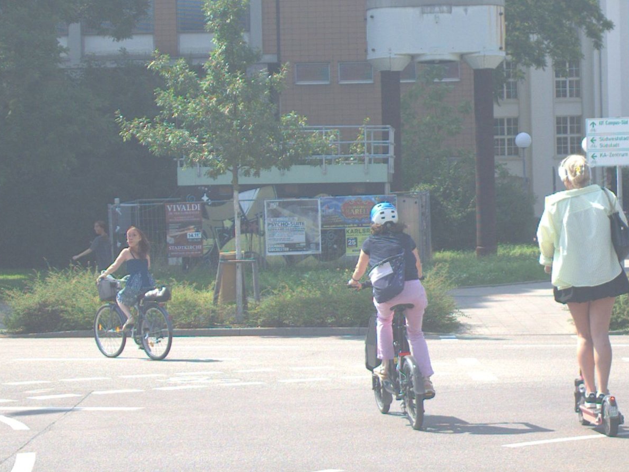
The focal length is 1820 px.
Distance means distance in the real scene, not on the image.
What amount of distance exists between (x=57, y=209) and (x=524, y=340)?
24419mm

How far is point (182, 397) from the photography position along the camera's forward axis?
16.5 metres

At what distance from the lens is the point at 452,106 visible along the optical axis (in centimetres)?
6812

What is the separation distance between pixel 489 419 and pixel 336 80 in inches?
2175

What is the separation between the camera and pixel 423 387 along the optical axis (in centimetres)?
1277

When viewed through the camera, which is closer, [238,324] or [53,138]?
[238,324]

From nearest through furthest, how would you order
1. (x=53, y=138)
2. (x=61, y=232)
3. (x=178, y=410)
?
1. (x=178, y=410)
2. (x=53, y=138)
3. (x=61, y=232)

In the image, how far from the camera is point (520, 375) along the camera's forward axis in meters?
18.8

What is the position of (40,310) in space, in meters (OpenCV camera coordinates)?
(-4.70, 1.28, 31.21)

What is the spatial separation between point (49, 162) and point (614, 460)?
38.3 meters

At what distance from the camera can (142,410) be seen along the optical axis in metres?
15.3

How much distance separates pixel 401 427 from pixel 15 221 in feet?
123

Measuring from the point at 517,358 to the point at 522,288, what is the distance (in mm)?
14377

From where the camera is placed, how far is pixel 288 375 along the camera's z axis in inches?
764

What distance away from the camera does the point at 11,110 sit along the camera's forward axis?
1985 inches

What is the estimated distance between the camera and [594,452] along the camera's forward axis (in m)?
11.2

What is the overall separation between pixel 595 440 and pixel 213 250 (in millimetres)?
28705

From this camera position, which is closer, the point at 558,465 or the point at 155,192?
the point at 558,465

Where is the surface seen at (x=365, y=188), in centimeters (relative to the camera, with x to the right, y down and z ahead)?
(114, -105, 4081)

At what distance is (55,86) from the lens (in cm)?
4491

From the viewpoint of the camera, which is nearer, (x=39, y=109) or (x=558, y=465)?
(x=558, y=465)

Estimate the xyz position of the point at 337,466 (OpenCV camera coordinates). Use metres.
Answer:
(0.14, 1.37, 10.88)

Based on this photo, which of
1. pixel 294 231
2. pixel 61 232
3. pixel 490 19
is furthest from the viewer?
pixel 61 232
